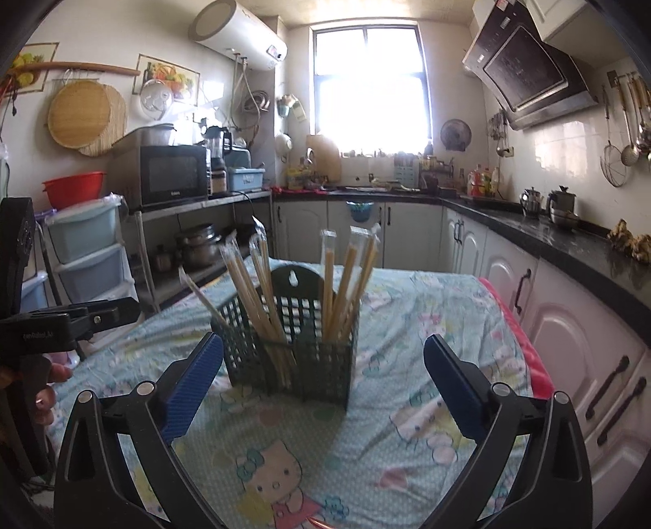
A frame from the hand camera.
Q1. How much distance separates the camera from the chopstick basket at (291,349), in cm? Leave out the unit.
A1. 26.7

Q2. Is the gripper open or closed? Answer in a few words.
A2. It is open

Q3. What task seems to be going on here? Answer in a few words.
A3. Sorting chopsticks in a basket

Q4. The surface at (468,243) or the surface at (333,84): which one is nearer the camera?
A4. surface at (468,243)

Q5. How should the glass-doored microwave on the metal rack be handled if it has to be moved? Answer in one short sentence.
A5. Unplug it first, then lift it from underneath with both hands and keep it level.

Q6. How far is the surface at (493,125) from me, looking through this camera, in cm? Leave out the unit.
A6. 150.4

